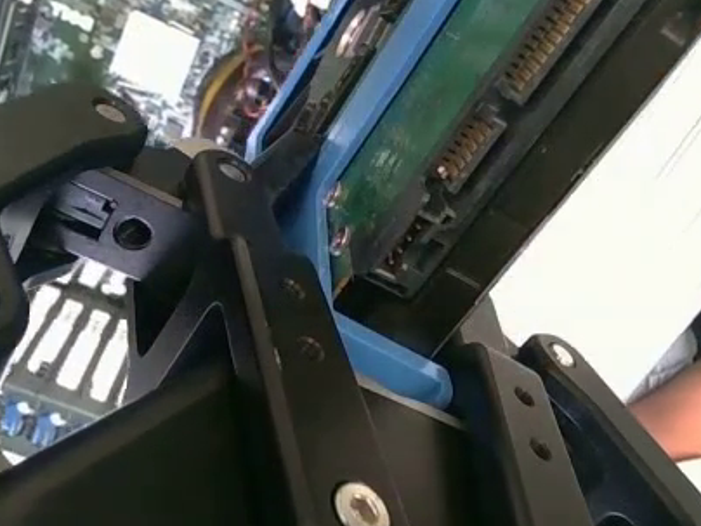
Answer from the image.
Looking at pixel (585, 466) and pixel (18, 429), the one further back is pixel (18, 429).
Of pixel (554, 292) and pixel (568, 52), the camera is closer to pixel (568, 52).
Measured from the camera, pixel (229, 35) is 43 centimetres away.
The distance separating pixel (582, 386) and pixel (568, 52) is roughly 5 centimetres.
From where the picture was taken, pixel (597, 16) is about 9 centimetres away.
